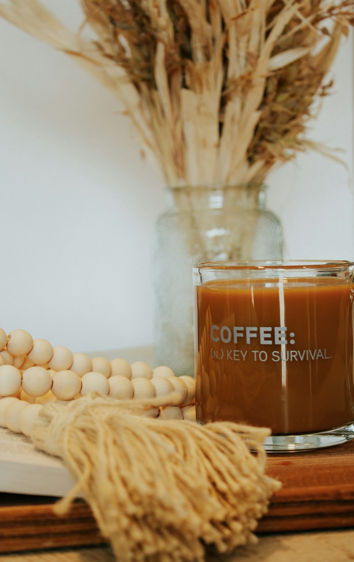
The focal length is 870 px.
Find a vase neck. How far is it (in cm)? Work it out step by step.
Pixel: (216, 197)
Endpoints: (167, 198), (265, 196)
Apparent size = √((265 − 167)² + (198 − 196)²) = 98 px
True size ≈ 7.7 cm
Distance = focal length × true size ÷ apparent size = 870 × 7.7 ÷ 98 = 68.4 cm
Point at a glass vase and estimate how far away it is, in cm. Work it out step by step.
Pixel: (203, 243)
Endpoints: (156, 360), (240, 185)
Apparent size = √((240 − 156)² + (360 − 185)²) = 194 px
True size ≈ 15.3 cm
Distance = focal length × true size ÷ apparent size = 870 × 15.3 ÷ 194 = 68.6 cm
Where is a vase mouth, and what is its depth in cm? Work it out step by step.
Pixel: (219, 187)
Endpoints: (165, 188), (267, 186)
Apparent size = √((267 − 165)² + (188 − 186)²) = 102 px
True size ≈ 7.9 cm
Distance = focal length × true size ÷ apparent size = 870 × 7.9 ÷ 102 = 67.4 cm
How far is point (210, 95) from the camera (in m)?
0.662
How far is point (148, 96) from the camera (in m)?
0.683
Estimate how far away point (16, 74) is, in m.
0.784
